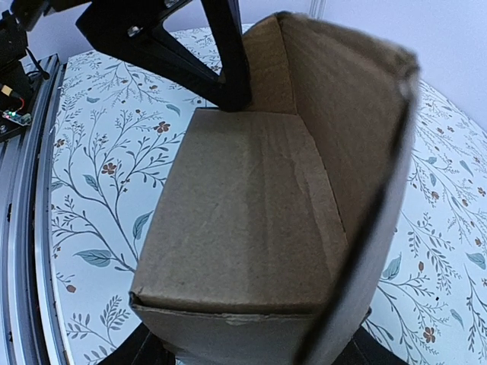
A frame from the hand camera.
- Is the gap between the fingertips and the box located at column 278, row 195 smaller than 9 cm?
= Yes
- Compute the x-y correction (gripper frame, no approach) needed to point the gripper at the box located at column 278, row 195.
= Right 1.0 cm, up 4.8 cm
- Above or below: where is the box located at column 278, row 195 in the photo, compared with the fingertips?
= Above
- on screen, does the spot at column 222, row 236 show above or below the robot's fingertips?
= Above
